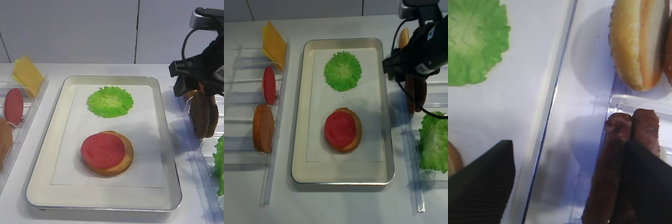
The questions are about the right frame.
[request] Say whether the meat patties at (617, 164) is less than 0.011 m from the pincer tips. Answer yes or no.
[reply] No.
